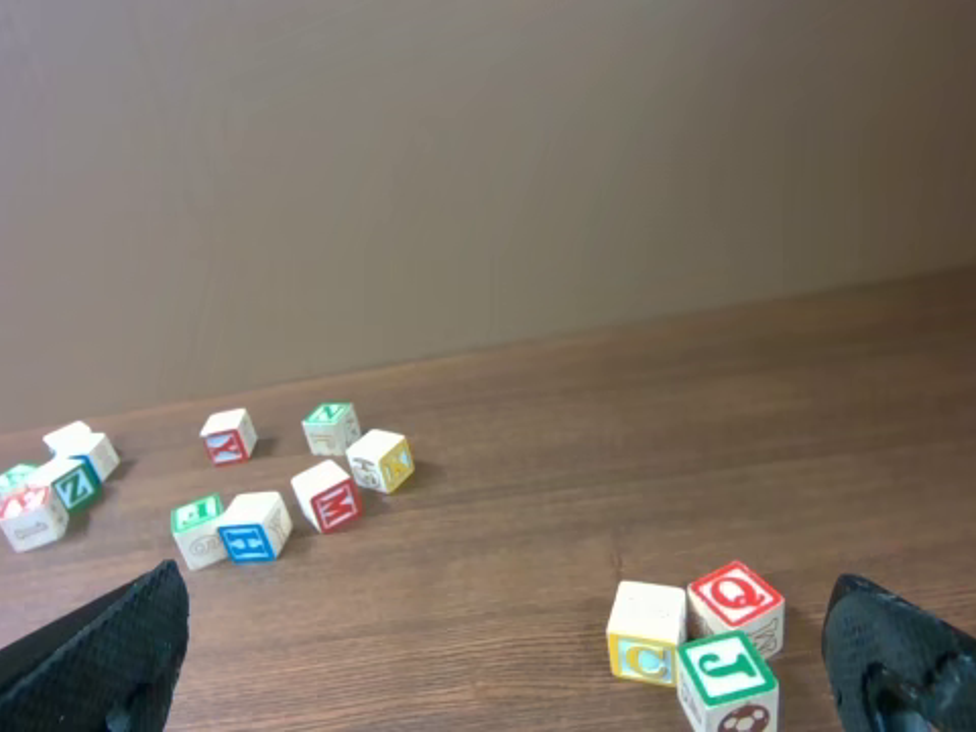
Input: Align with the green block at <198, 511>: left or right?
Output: Going by the photo, left.
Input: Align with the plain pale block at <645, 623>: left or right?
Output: Going by the photo, right.
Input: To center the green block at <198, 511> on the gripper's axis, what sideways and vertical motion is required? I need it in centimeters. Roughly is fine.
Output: Aligning the claw with the green block at <198, 511> in the tool frame takes 19 cm left and 18 cm down.
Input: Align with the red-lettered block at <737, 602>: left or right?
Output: Going by the photo, right.
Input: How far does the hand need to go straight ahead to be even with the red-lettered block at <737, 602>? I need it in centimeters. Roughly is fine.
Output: Around 14 cm to go.
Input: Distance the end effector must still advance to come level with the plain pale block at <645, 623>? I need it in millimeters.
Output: It's 138 mm.
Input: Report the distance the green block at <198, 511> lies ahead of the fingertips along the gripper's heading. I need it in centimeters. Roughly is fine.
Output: Approximately 26 cm.
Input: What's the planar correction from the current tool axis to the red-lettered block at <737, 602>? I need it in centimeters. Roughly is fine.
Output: It's 10 cm right and 14 cm down in the gripper's frame.
